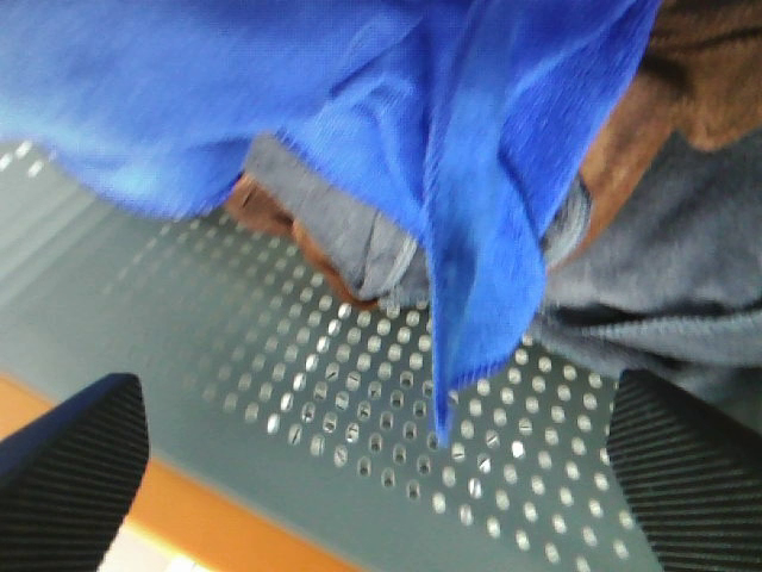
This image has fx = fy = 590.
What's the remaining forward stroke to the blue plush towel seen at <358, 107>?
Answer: about 11.8cm
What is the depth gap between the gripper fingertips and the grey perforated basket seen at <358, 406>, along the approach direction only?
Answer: about 11.2cm
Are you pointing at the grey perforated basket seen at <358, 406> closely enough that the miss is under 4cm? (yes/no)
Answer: no
